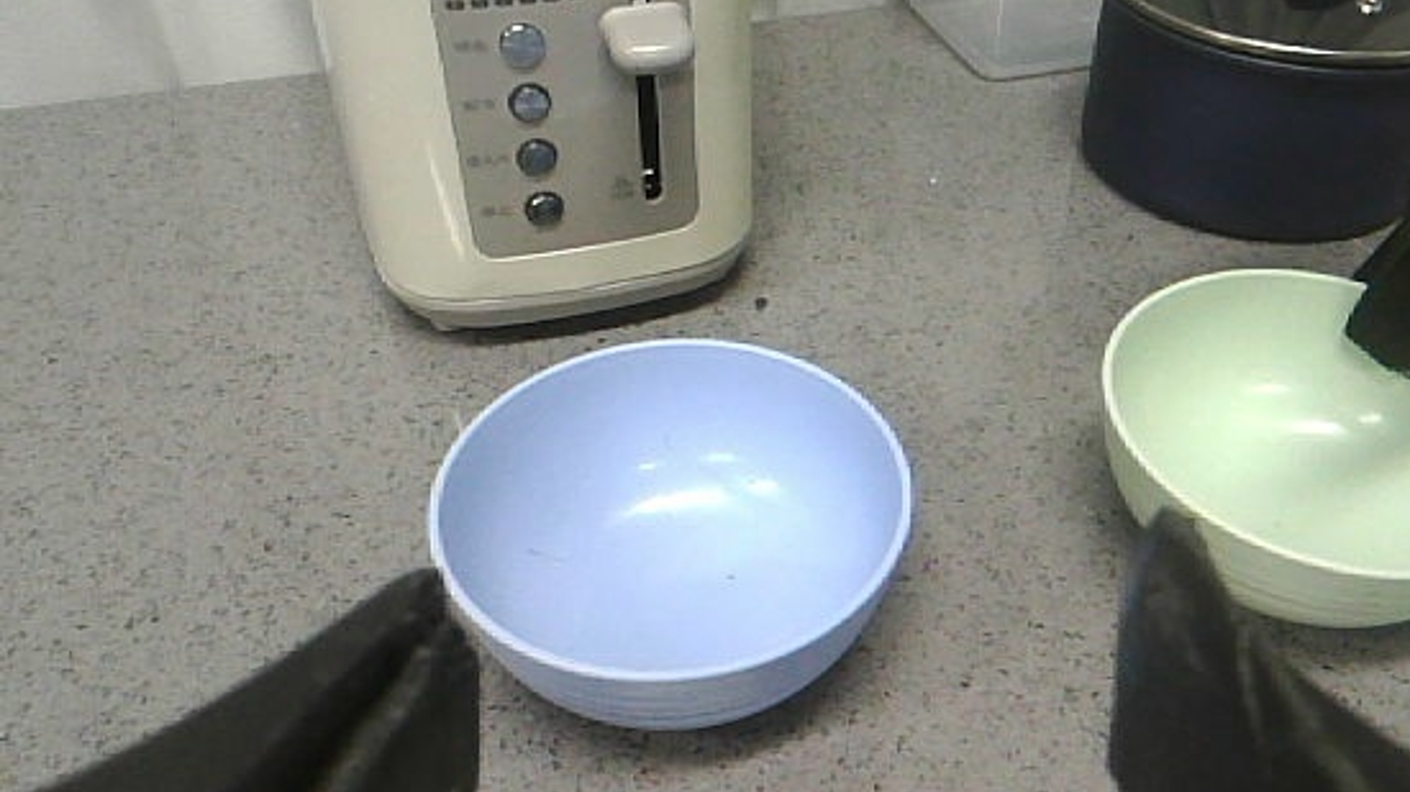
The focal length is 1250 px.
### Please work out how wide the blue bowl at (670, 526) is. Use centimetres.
12.9 centimetres.

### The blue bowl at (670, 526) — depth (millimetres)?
403 millimetres.

